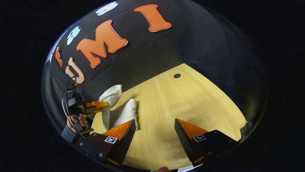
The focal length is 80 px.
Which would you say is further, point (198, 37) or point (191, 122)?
point (198, 37)

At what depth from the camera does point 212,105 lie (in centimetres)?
24.4

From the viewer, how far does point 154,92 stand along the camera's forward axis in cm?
50.5

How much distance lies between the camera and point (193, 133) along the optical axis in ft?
0.27

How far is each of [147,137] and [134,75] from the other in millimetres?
506

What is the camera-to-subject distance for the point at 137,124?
345mm

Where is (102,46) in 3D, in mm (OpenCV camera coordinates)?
(-338, -308, 355)

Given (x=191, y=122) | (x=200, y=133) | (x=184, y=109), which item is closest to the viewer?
(x=200, y=133)

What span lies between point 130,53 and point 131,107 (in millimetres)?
391

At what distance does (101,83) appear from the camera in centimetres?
58.8

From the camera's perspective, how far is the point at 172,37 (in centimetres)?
39.3

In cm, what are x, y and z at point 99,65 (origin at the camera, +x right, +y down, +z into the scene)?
(-40.7, -19.3, 45.5)

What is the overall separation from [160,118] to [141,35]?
0.54 metres

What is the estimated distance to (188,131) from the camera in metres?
0.09

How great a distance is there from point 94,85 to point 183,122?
2.621 feet

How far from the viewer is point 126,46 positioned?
1.314 ft

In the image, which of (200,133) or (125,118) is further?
(125,118)
